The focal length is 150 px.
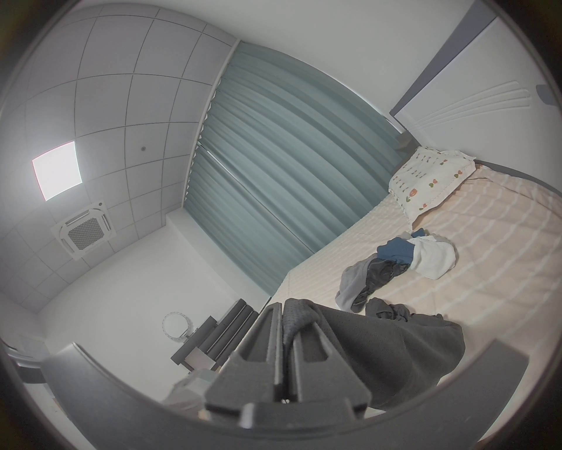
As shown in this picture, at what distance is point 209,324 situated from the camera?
2145 mm

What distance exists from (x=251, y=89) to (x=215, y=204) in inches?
74.51

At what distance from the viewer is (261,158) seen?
1.806 metres

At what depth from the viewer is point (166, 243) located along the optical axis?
2.809 metres

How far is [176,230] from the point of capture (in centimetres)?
285.8

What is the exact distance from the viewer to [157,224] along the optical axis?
2.747m

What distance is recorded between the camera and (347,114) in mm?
1199

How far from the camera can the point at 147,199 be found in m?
2.099

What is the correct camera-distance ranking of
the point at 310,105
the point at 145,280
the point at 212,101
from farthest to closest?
the point at 145,280 > the point at 212,101 > the point at 310,105

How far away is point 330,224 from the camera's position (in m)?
1.783

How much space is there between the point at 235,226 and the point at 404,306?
2.522m

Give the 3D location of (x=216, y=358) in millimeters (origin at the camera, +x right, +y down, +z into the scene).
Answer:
(-1041, 2153, 1842)

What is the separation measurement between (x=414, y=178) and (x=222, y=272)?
3.135m

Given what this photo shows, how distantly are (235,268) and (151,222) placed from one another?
6.660 ft

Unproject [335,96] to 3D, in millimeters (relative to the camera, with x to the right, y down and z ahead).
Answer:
(539, -1267, 1156)

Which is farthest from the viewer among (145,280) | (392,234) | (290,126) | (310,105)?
(145,280)

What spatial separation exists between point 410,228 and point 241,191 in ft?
6.763

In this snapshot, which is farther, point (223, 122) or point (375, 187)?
point (223, 122)

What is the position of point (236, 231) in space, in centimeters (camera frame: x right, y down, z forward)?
(-76.8, 11.4, 261.5)

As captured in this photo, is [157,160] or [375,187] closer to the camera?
[375,187]

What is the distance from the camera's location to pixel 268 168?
5.993 ft

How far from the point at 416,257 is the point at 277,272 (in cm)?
240.5

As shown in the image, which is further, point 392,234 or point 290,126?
point 290,126
